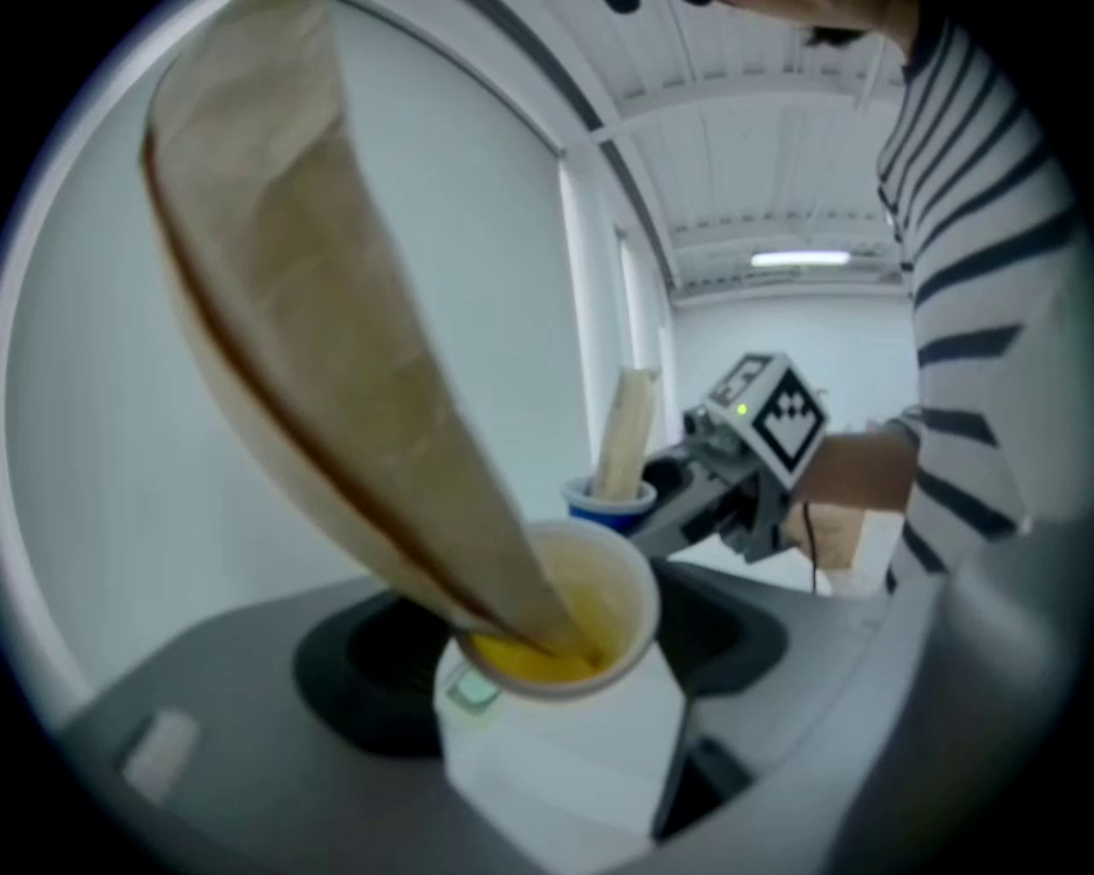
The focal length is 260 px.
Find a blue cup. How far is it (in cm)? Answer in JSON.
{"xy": [617, 515], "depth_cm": 17.1}
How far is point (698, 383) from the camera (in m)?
3.40
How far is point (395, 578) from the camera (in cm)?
4.6
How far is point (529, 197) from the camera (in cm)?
78.6
